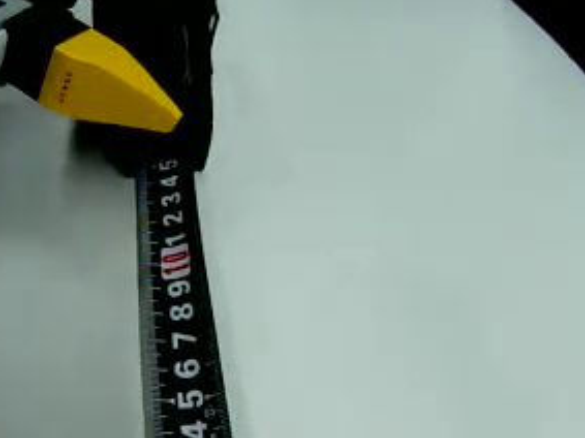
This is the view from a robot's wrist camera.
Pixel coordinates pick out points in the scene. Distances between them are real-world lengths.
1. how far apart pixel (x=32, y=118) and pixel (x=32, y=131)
0.4 inches.
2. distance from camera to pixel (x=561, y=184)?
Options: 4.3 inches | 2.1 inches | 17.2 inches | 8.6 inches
8.6 inches
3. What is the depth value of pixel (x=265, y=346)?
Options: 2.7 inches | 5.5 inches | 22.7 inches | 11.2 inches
5.5 inches
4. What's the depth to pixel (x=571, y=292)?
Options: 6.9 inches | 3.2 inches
6.9 inches
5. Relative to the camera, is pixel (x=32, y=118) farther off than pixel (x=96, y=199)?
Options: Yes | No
Yes
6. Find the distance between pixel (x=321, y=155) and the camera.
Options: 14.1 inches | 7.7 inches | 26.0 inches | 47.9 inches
7.7 inches
